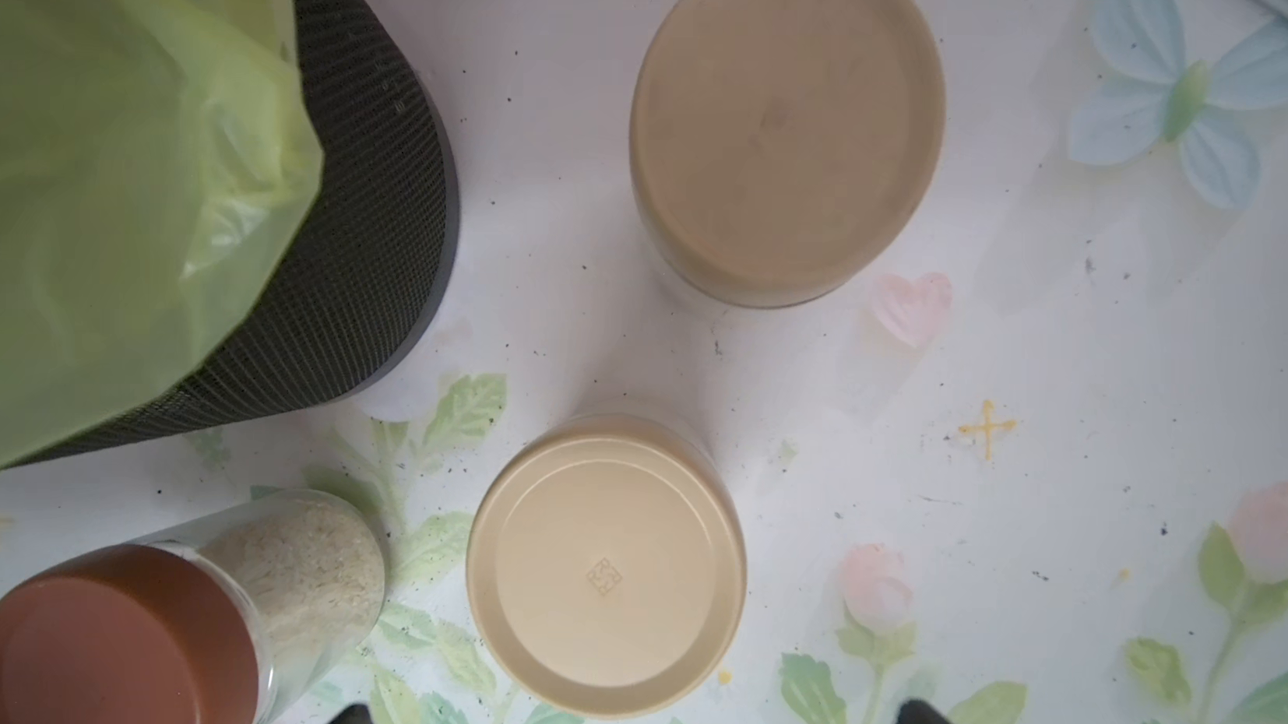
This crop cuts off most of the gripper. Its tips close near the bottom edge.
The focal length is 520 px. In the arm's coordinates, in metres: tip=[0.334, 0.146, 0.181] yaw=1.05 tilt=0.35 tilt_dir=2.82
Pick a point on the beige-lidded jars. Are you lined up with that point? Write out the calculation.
Beige-lidded jars: pixel (604, 567)
Where the gripper would land: (653, 581)
Error right in the image ~ -0.014 m
Error up in the image ~ 0.004 m
Image right, in the arm's axes = (cos(yaw), sin(yaw)) = (cos(1.05), sin(1.05)) = (0.498, 0.867)
Image up, in the arm's axes = (-sin(yaw), cos(yaw)) = (-0.867, 0.498)
Move = error right * image right + error up * image up = -0.014 * (0.498, 0.867) + 0.004 * (-0.867, 0.498) = (-0.010, -0.010) m
New position = tip + move = (0.334, 0.146) + (-0.010, -0.010) = (0.324, 0.136) m
Distance to move = sqrt((-0.010)**2 + (-0.010)**2) = 0.014 m
Lined up (within 0.02 m)? 0.014 < 0.02, so yes
